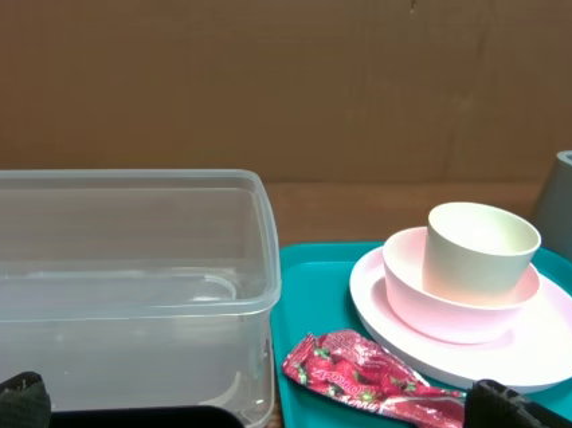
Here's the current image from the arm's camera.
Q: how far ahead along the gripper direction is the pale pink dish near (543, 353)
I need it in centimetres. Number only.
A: 18.2
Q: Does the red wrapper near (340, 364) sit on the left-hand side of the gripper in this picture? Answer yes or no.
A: No.
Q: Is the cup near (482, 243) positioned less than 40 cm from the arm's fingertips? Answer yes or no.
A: Yes.
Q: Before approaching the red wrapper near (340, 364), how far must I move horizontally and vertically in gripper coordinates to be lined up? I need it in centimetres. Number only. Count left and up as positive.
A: [-5.6, -13.2]
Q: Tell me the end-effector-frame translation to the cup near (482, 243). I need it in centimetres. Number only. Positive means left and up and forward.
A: [-16.7, -7.0, 21.9]
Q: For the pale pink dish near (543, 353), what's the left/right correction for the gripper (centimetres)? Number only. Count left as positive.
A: -21.2
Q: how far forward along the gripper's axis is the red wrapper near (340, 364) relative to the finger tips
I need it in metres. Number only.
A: 0.158
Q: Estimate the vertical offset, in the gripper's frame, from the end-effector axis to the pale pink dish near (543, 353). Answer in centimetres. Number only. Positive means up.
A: -14.3
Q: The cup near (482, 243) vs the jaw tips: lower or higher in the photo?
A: Higher.
